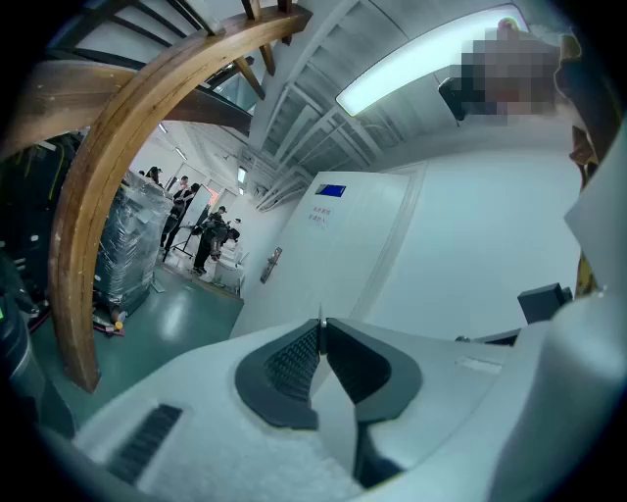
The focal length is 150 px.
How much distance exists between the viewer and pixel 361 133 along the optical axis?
103.9 cm

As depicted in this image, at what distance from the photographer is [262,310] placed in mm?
1129

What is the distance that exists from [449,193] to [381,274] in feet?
2.024

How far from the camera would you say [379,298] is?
70.8 cm

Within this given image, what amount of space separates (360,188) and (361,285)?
28.51 inches

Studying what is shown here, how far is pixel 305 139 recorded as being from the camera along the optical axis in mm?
1395

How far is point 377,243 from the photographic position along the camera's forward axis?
2.744ft

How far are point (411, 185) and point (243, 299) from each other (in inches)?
126.43

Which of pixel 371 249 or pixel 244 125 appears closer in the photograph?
pixel 371 249

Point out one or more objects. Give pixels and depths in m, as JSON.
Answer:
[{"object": "handle", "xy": [270, 264], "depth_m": 1.258}]

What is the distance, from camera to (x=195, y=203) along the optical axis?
237.5 cm

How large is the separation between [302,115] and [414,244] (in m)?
1.482

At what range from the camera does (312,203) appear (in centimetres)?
127.5

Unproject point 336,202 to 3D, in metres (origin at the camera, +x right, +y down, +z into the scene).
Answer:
(0.167, -0.370, 1.130)

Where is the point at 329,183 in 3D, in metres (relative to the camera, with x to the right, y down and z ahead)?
(0.128, -0.584, 1.252)

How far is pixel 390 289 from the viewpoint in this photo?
69.3 centimetres

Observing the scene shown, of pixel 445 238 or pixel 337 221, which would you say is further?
pixel 337 221

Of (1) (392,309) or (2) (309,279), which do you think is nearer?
(1) (392,309)
